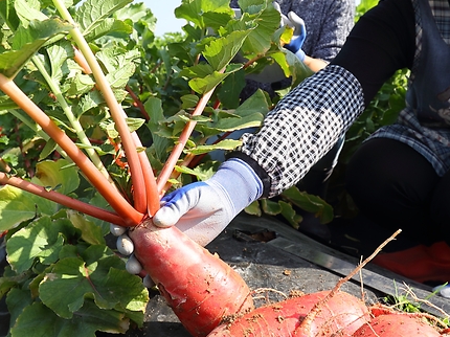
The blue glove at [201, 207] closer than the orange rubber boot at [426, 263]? yes
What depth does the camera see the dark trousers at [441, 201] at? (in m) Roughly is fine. about 1.05 m
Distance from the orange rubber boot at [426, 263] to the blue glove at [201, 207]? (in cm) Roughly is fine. about 54 cm
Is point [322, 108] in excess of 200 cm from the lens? no
